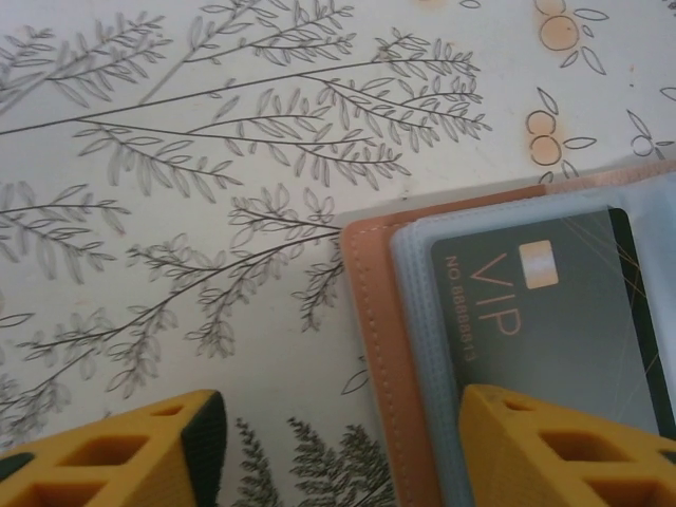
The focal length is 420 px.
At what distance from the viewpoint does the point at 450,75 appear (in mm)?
117

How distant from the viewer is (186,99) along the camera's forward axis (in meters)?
0.107

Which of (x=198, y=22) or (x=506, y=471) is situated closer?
(x=506, y=471)

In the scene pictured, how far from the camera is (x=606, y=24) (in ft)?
0.411

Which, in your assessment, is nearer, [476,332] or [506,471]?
[506,471]

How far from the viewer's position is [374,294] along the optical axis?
0.108 metres

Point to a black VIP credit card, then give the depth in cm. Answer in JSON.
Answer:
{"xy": [549, 329], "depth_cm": 10.3}

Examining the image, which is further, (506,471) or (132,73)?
(132,73)

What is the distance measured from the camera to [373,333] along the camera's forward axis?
107 millimetres

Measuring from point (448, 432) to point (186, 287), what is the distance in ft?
0.239

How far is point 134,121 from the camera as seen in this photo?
0.344 ft

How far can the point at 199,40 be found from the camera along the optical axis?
10.9cm

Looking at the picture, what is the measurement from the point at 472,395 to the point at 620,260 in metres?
0.058

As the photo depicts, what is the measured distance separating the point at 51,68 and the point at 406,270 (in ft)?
0.337

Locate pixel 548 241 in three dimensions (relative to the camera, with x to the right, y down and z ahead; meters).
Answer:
(0.054, -0.003, 0.104)

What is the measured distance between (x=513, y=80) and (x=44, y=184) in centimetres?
12.9

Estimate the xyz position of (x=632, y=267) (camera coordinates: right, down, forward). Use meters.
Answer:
(0.078, 0.004, 0.108)

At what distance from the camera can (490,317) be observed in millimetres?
101
